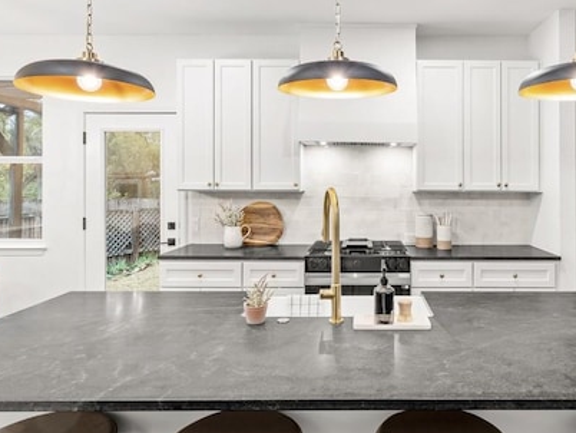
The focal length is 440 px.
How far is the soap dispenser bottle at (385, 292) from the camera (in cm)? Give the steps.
Edge pixels: (384, 260), (384, 324)
True size ≈ 24.3 cm
Apparent size = 324 - 260 = 64 px
Depth = focal length * true size / apparent size = 440 * 24.3 / 64 = 167.1 cm
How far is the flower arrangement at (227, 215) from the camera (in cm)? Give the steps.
Edge pixels: (215, 214), (244, 214)
True size ≈ 25.2 cm
Apparent size = 244 - 215 = 29 px
Depth = focal length * true size / apparent size = 440 * 25.2 / 29 = 382.3 cm
